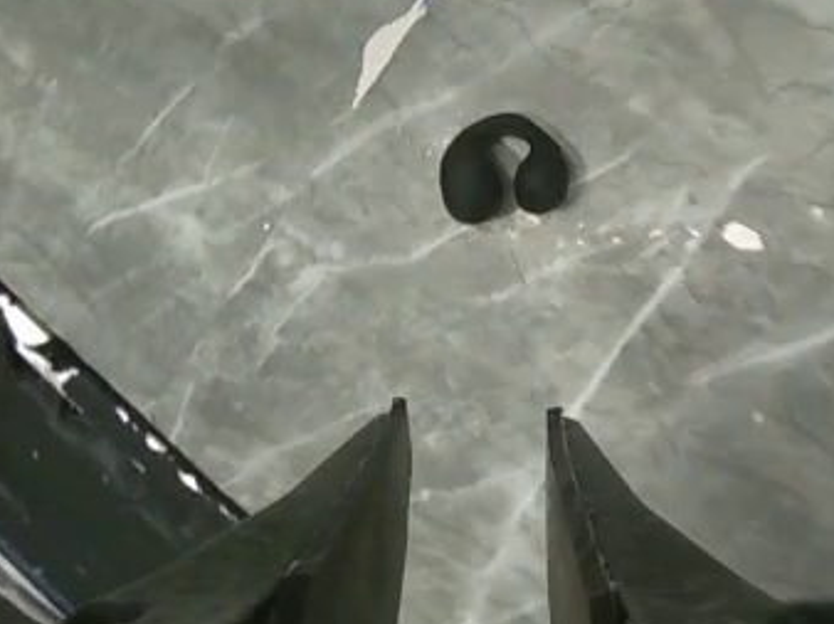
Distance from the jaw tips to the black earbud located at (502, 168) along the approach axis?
3.1 in
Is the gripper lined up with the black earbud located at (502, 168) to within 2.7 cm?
yes
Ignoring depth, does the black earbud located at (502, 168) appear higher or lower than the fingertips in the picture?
higher
